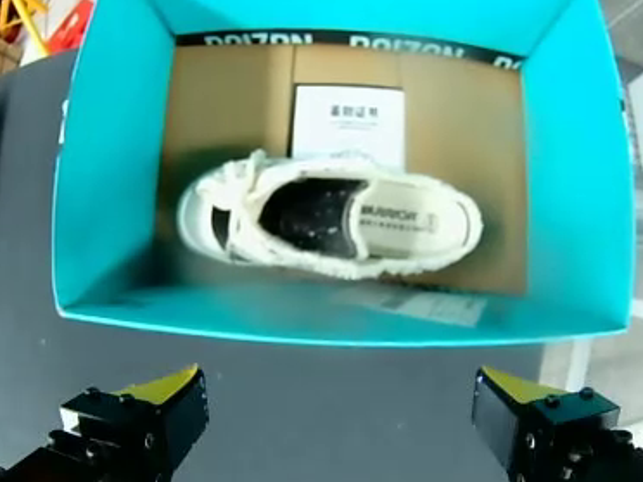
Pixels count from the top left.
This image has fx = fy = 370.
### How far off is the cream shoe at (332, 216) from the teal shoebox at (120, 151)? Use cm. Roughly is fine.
19 centimetres.

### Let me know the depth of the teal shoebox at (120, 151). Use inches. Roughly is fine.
11 inches.

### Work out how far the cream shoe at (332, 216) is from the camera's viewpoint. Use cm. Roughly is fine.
26 centimetres.

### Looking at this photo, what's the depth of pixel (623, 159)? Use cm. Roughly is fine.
19 centimetres.

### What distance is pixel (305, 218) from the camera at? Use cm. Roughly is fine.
27 centimetres.

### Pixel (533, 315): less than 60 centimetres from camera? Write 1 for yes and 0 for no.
1

